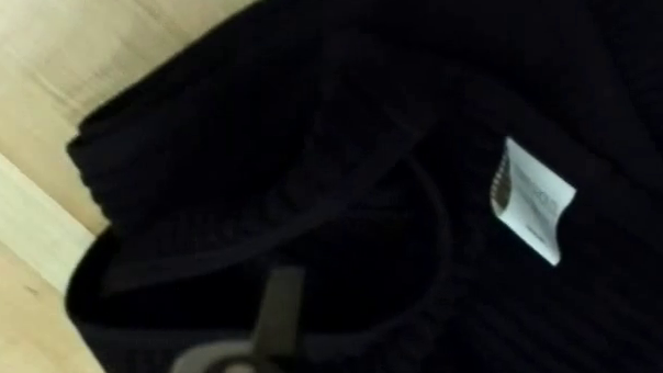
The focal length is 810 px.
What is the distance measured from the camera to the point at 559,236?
0.869ft

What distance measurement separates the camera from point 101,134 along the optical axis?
251mm

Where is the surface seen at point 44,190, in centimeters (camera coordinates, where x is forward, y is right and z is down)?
(30.1, -10.4, 0.2)

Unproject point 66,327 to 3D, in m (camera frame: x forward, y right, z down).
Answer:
(0.319, -0.103, 0.055)

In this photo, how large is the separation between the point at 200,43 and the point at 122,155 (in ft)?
0.150

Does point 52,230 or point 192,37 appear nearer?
point 192,37

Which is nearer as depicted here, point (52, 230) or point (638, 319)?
point (638, 319)

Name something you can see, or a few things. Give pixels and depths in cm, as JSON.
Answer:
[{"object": "white tag", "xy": [532, 201], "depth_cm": 25.5}]

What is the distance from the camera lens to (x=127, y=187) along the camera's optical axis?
0.842ft

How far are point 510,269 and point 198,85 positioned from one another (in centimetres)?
11.6

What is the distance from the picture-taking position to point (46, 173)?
0.981 ft

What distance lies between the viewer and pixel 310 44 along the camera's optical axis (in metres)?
0.251

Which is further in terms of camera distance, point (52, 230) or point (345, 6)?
point (52, 230)

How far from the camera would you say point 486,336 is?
0.882 feet

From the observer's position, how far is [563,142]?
0.258 metres

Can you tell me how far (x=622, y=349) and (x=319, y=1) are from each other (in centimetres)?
15.2

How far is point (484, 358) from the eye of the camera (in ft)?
0.886

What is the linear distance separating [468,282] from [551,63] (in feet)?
0.247
